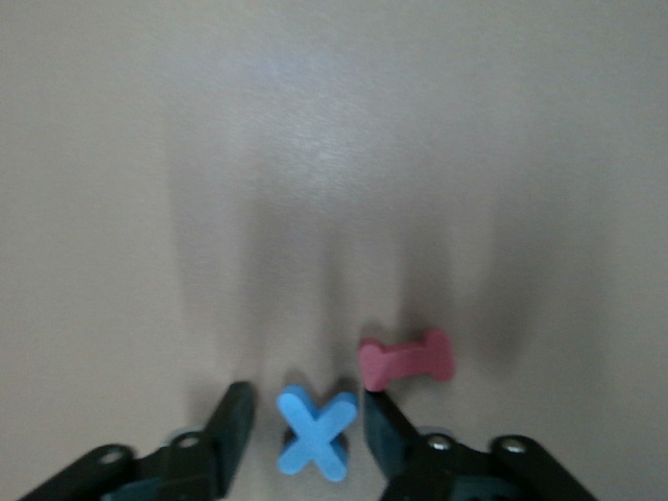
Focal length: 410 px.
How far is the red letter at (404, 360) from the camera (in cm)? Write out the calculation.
Actual size ≈ 3.3 cm
Endpoints: (359, 367), (453, 353)
Apparent size = √((453 − 359)² + (367 − 353)²) = 95 px
Depth = focal length × actual size / apparent size = 410 × 3.3 / 95 = 14.2 cm
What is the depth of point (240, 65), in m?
0.140
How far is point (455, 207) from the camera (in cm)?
14.1
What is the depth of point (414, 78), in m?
0.137
